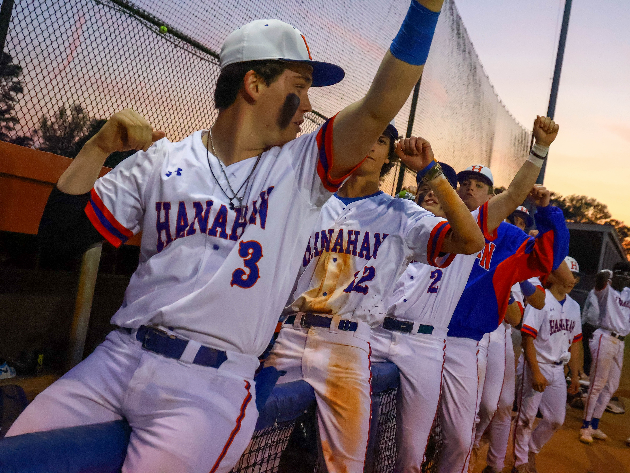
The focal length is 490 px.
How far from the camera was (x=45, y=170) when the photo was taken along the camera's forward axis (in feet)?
9.74

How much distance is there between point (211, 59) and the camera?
14.1 ft

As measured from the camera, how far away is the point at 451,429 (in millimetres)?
3107

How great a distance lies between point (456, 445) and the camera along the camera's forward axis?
3.06 m

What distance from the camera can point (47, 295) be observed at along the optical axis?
4.49 metres

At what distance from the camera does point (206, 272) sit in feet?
4.24

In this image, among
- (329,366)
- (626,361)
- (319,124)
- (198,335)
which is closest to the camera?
(198,335)

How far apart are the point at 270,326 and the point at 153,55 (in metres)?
3.25

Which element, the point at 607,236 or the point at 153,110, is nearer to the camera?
the point at 153,110

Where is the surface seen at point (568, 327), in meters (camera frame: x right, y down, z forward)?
(2.93, 1.05, 5.58)

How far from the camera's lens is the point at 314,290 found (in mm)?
2320

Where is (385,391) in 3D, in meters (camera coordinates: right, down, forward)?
(0.39, 0.85, 2.65)

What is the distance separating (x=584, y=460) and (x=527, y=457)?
1.26m

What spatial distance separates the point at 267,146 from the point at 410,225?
1.11m

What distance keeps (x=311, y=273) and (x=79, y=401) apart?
130 centimetres

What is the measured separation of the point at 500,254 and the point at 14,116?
358 cm

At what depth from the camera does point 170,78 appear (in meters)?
4.02

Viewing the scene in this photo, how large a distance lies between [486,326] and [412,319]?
32.7 inches

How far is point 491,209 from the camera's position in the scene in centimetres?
298

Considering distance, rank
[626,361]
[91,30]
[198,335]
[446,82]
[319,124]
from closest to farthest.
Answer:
[198,335], [91,30], [319,124], [446,82], [626,361]

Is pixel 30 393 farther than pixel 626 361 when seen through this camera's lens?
No

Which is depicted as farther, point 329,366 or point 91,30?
point 91,30

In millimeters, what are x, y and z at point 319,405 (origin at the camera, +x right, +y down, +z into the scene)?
(21, 716, 2057)
